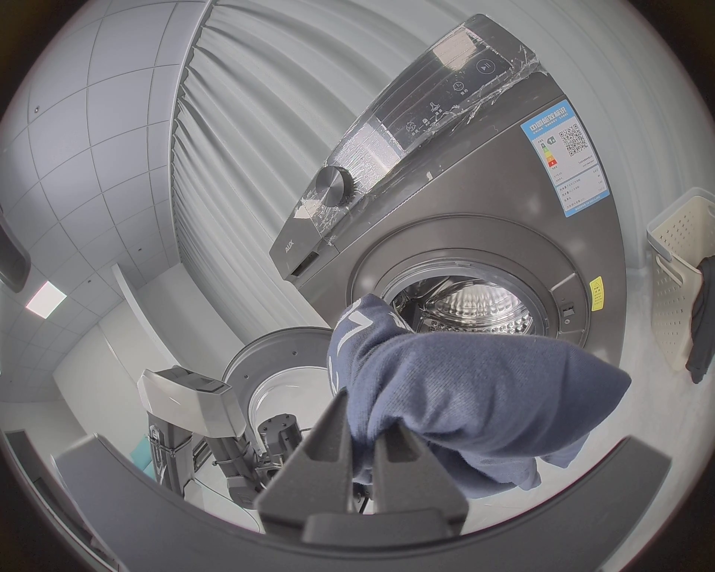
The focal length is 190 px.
What's the camera's distance to the point at (358,212)? Give it in cm.
27.2 centimeters.
What's the camera's distance to the point at (297,129)? Give it in cm.
72.0 centimeters.
What's the camera's distance to the point at (219,331)? Give it in cm.
334.3 centimeters.
What's the camera's distance to the point at (397,164)? Give it in cm.
20.2 centimeters.
What's the camera's distance to the point at (365,185)? Give it in cm.
23.8 centimeters.
What's the camera's distance to the point at (253,193)? Give it in cm.
106.5 centimeters.
